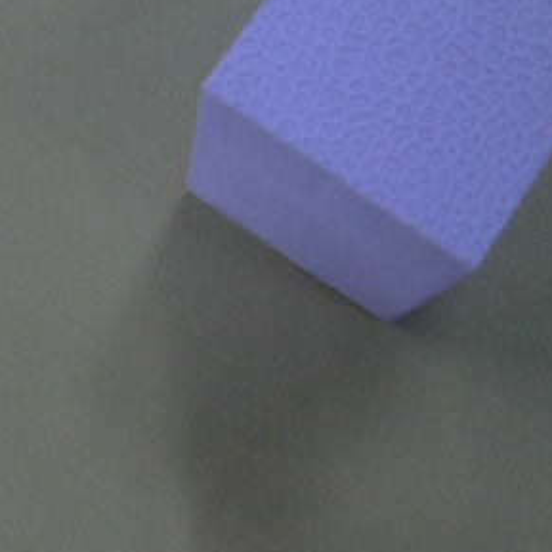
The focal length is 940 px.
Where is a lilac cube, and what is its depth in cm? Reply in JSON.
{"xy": [398, 92], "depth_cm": 18.2}
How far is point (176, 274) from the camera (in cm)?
23.7
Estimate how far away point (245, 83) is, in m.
0.181
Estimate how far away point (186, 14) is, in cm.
24.8
